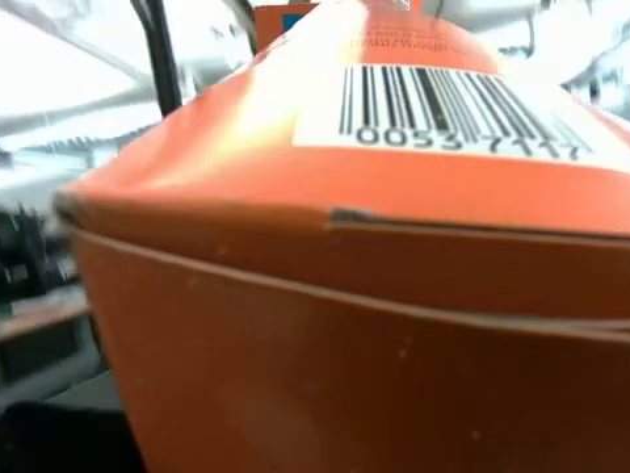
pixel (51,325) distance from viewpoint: 238.6cm
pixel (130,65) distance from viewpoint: 404.9cm
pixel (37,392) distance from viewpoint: 223.9cm
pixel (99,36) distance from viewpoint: 374.2cm
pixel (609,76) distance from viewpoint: 470.1cm
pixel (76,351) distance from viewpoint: 246.7cm
